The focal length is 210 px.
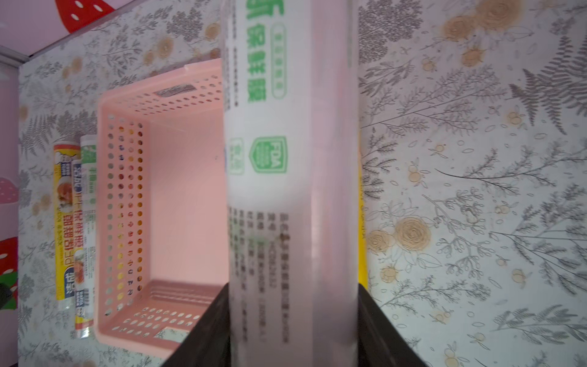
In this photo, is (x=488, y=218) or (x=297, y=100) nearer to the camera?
(x=297, y=100)

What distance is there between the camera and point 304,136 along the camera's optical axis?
0.067 m

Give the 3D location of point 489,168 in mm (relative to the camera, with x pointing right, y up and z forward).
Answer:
(234, 13, 241)

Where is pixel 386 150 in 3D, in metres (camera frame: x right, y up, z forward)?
(0.130, 0.037, 0.274)

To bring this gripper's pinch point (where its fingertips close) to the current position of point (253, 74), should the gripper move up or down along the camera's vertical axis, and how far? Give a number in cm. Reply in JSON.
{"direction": "up", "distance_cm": 8.2}

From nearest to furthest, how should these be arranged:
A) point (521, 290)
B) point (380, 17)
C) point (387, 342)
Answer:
point (387, 342)
point (521, 290)
point (380, 17)

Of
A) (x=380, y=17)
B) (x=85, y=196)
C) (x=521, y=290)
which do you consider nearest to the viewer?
(x=521, y=290)

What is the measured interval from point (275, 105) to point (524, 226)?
12.55 inches

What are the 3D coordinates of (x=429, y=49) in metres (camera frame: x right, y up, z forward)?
(0.182, 0.158, 0.267)

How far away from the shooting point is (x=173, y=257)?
36.2cm

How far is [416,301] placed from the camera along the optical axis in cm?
25.4

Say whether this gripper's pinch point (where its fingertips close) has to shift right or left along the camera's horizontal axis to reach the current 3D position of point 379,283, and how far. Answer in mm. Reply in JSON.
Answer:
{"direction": "right", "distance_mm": 116}

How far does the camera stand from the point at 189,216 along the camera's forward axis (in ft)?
1.173

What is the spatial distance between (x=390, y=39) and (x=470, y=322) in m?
0.343

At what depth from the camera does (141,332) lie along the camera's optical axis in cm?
28.6

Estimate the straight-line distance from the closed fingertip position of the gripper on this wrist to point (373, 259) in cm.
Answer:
21.2

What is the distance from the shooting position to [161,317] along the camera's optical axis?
1.023ft

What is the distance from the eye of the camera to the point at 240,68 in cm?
6.8

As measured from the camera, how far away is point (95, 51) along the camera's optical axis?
0.460 metres

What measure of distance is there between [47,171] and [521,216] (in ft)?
2.871

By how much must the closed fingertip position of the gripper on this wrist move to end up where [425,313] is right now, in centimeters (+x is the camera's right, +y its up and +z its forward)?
(16.5, -10.0, 15.5)

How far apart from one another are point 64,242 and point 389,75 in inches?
25.25

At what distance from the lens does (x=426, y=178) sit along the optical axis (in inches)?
10.19

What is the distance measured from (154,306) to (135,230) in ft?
0.403

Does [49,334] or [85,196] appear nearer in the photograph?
[85,196]

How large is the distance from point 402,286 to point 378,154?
0.160 m

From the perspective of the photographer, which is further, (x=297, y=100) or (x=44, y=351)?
(x=44, y=351)
